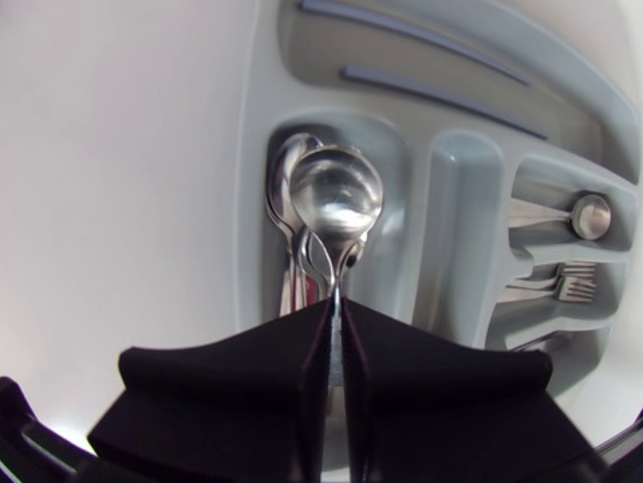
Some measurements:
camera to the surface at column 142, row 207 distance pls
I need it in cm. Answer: Around 12.8 cm.
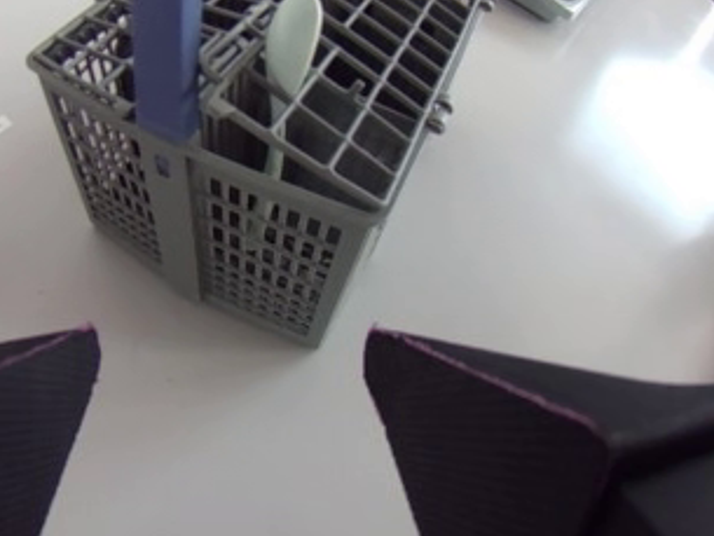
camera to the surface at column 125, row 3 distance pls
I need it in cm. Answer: Around 18.9 cm.
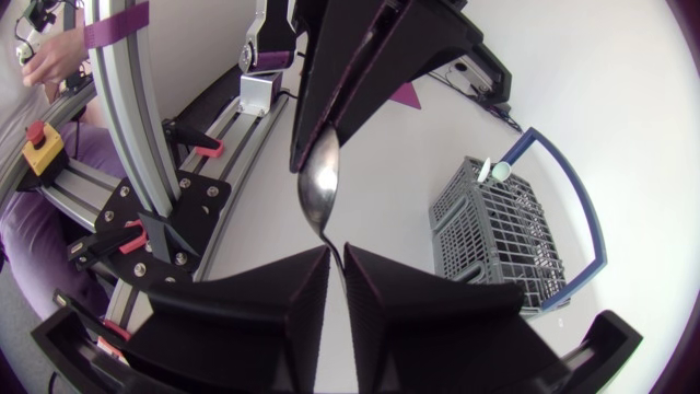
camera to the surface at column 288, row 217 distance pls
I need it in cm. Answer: Around 32.2 cm.
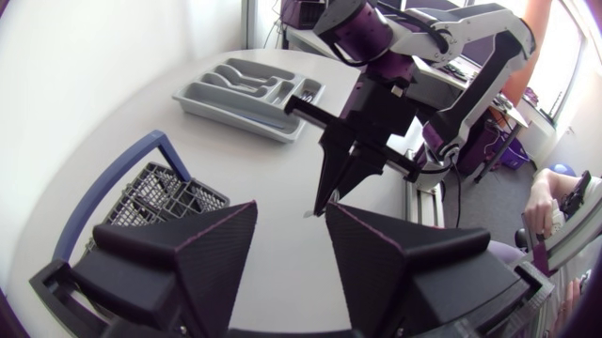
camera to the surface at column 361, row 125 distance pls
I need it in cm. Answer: Around 19.2 cm.
